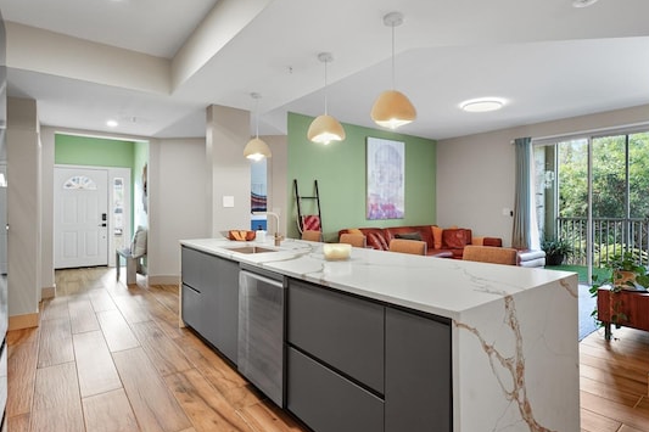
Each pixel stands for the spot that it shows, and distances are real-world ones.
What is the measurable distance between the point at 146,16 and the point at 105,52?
77 cm

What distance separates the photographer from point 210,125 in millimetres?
4033

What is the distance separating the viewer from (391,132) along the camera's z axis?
6.84m

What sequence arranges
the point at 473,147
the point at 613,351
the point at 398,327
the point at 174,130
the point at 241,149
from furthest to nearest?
the point at 473,147 → the point at 174,130 → the point at 241,149 → the point at 613,351 → the point at 398,327

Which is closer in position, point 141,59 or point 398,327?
point 398,327

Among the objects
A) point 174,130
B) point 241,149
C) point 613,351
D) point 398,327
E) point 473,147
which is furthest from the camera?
point 473,147

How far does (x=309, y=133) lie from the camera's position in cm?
279

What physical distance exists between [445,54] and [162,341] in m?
3.60

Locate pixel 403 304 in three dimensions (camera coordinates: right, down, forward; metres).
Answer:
(0.29, 0.32, 1.32)

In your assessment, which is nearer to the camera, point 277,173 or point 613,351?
point 613,351

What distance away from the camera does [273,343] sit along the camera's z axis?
7.01 feet

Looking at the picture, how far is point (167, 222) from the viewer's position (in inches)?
229

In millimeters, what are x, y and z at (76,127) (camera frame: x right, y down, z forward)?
(-3401, -1226, 5166)

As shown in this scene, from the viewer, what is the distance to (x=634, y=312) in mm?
3031

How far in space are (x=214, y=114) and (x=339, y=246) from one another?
7.93 feet

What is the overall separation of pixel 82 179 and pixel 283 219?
4357 mm

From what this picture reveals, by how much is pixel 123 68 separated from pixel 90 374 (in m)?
2.51

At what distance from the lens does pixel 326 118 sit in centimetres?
273

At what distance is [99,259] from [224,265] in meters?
5.89

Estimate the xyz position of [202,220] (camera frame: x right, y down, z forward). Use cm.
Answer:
(-196, 7, 602)

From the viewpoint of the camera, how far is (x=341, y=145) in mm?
6170

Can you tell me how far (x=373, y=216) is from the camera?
6588 mm
